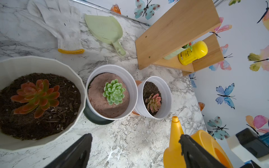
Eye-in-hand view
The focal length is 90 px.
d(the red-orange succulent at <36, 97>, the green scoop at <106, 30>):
34.0 centimeters
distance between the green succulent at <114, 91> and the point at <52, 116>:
12.8 centimeters
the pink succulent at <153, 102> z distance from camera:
31.0 centimeters
